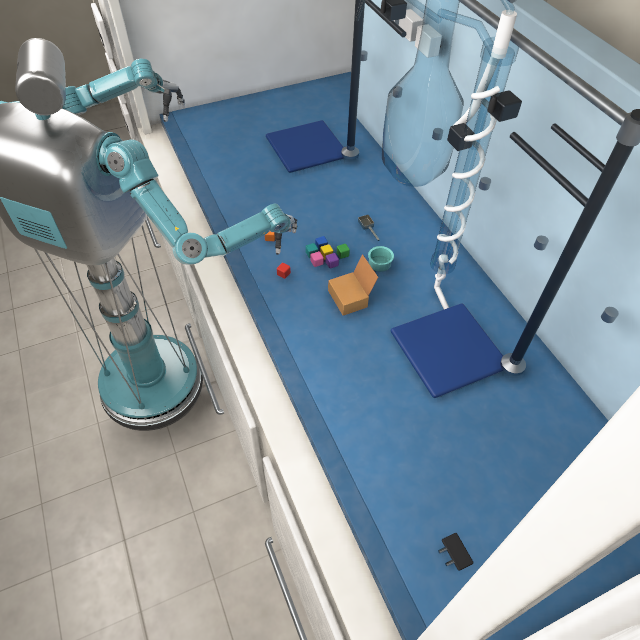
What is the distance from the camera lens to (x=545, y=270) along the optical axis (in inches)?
72.59

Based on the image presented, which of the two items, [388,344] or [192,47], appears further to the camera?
[192,47]

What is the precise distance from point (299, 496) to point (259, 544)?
0.877 meters

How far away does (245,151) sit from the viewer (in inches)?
102.91

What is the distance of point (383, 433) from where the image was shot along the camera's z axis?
175.4 cm

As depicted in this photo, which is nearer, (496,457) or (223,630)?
(496,457)

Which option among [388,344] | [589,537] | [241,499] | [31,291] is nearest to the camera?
[589,537]

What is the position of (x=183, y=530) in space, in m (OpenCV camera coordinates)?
(-0.587, 0.905, 2.450)

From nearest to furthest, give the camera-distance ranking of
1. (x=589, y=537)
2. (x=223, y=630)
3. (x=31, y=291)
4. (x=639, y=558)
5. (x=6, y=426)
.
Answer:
(x=589, y=537)
(x=639, y=558)
(x=223, y=630)
(x=6, y=426)
(x=31, y=291)

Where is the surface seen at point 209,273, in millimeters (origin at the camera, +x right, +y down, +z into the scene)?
(-430, -181, 2218)

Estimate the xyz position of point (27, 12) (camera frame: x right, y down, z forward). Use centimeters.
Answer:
(-193.4, -203.3, 376.7)

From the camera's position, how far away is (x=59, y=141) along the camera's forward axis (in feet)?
5.017

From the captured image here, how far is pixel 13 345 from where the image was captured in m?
3.028

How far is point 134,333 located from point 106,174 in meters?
0.821

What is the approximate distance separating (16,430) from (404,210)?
208.6 centimetres

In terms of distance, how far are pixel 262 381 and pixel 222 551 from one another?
929 mm

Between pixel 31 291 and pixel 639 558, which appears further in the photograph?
pixel 31 291

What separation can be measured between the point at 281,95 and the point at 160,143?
2.183ft

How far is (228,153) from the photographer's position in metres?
2.603

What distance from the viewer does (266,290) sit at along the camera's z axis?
82.78 inches

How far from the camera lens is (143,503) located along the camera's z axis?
2519mm

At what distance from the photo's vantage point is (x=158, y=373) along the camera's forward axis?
8.383ft

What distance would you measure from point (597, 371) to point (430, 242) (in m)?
0.804
